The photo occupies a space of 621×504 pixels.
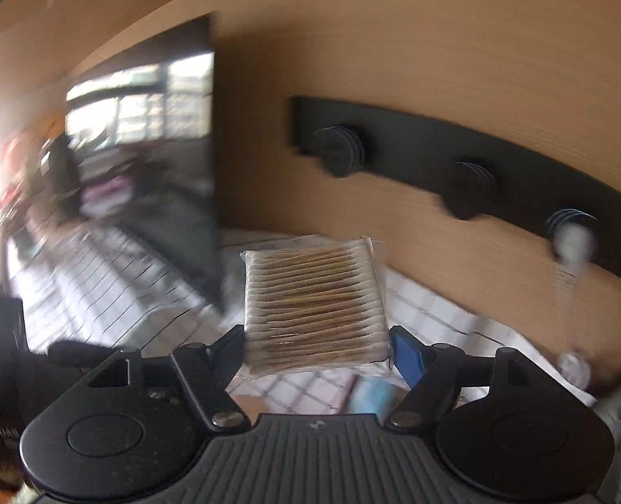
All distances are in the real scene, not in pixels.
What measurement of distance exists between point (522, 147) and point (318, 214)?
0.952 feet

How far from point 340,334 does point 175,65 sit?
1.224 ft

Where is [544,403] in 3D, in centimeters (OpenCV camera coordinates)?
(5.6, 3.6, 4.9)

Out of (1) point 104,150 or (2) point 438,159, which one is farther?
(1) point 104,150

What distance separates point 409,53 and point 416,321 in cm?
34.1

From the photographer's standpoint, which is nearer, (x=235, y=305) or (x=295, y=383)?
(x=295, y=383)

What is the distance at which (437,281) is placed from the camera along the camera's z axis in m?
0.371

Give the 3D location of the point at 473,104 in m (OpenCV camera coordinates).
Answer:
(0.159, -0.147, 0.241)

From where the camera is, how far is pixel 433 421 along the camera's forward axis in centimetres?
5.4

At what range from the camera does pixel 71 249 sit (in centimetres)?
68.3

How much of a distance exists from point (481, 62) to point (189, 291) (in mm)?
618

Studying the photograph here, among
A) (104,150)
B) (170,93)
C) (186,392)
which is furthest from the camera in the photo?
(104,150)

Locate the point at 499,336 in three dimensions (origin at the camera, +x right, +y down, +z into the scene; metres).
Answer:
(0.255, 0.112, 0.341)

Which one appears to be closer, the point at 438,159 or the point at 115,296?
the point at 438,159

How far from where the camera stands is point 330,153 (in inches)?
13.31

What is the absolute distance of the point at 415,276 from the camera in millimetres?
387

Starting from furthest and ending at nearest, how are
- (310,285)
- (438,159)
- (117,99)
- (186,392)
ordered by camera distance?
1. (117,99)
2. (438,159)
3. (310,285)
4. (186,392)

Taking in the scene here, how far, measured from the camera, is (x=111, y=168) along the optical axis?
0.524 m

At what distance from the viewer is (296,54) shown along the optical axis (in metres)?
0.324

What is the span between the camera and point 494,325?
34.2cm

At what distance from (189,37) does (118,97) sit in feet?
0.805

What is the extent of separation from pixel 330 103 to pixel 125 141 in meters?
0.376

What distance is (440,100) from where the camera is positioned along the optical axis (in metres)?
0.259
